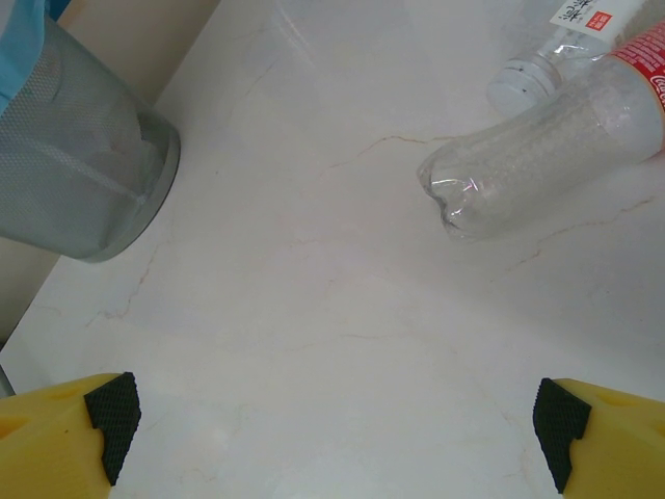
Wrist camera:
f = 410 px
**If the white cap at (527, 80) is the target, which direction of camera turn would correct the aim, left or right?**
right

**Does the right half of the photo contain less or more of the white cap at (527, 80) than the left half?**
more

